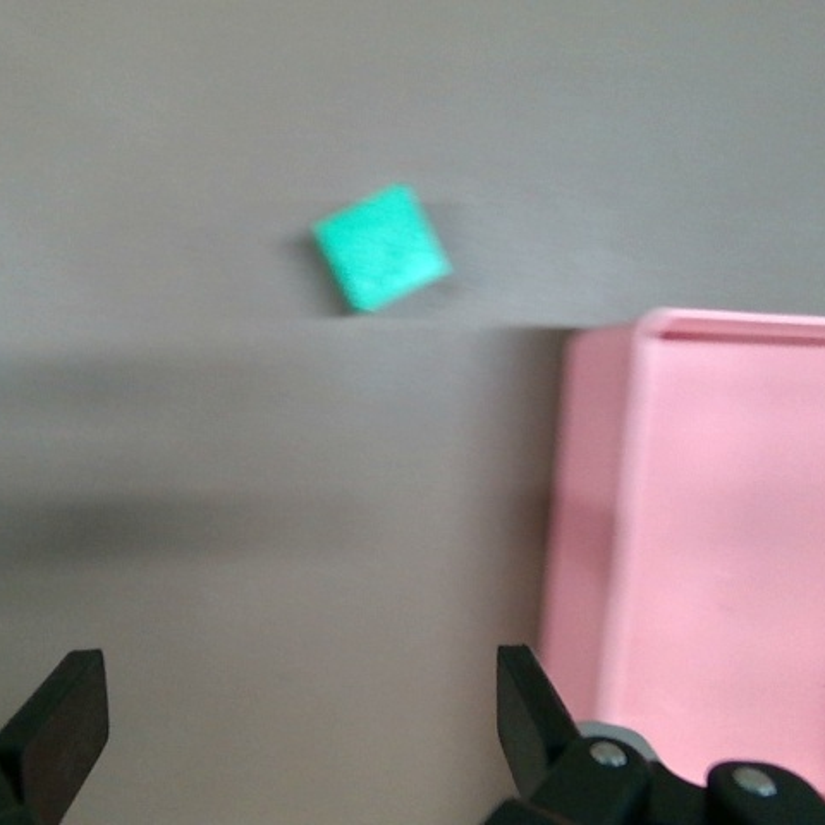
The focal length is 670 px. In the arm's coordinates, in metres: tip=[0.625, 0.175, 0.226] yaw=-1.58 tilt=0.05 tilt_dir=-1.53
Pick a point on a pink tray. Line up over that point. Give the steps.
Pink tray: at (717, 588)
Where the gripper would land: (304, 472)
Offset right in the picture ≈ 0.262 m
Offset up in the picture ≈ -0.082 m
Picture right, in the arm's axes = (cos(yaw), sin(yaw)) = (cos(-1.58), sin(-1.58)) = (-0.009, -1.000)
Picture up, in the arm's axes = (-sin(yaw), cos(yaw)) = (1.000, -0.009)
Move = offset right * picture right + offset up * picture up = 0.262 * (-0.009, -1.000) + (-0.082) * (1.000, -0.009) = (-0.084, -0.261) m
New position = tip + move = (0.625, 0.175) + (-0.084, -0.261) = (0.541, -0.086) m
Length of the move = sqrt((-0.084)^2 + (-0.261)^2) = 0.274 m
Lined up to begin with (within 0.02 m)? 0.274 >= 0.02, so no
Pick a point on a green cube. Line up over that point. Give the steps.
Green cube: at (382, 250)
Where the gripper would land: (304, 472)
Offset right in the picture ≈ 0.041 m
Offset up in the picture ≈ 0.122 m
Picture right, in the arm's axes = (cos(yaw), sin(yaw)) = (cos(-1.58), sin(-1.58)) = (-0.009, -1.000)
Picture up, in the arm's axes = (-sin(yaw), cos(yaw)) = (1.000, -0.009)
Move = offset right * picture right + offset up * picture up = 0.041 * (-0.009, -1.000) + 0.122 * (1.000, -0.009) = (0.122, -0.042) m
New position = tip + move = (0.625, 0.175) + (0.122, -0.042) = (0.747, 0.133) m
Length of the move = sqrt(0.122^2 + (-0.042)^2) = 0.129 m
Lined up to begin with (within 0.02 m)? 0.129 >= 0.02, so no
